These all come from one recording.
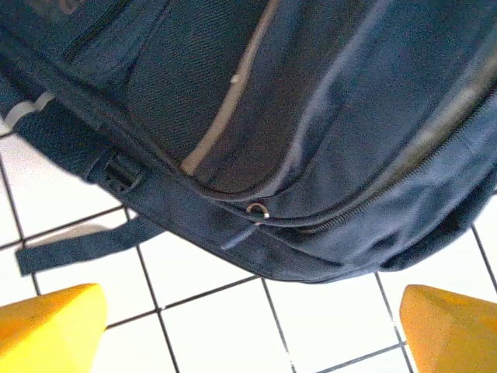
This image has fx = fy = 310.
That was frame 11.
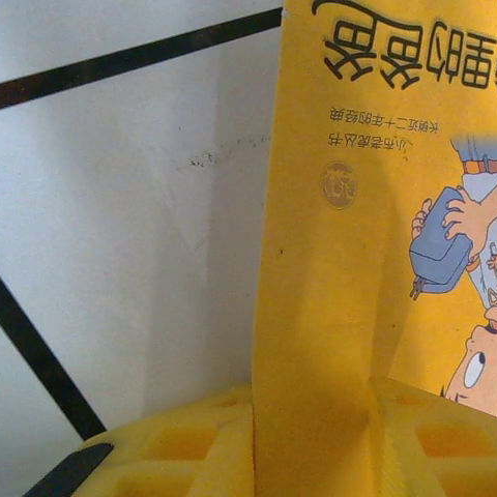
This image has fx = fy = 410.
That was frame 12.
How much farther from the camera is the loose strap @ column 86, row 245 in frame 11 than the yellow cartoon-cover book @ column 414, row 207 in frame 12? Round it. 19 cm
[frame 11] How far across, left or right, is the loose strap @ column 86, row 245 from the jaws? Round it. left: 15 cm
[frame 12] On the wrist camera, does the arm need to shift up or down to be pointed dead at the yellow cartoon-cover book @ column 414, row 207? up
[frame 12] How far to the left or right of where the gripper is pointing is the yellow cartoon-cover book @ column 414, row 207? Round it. right: 2 cm
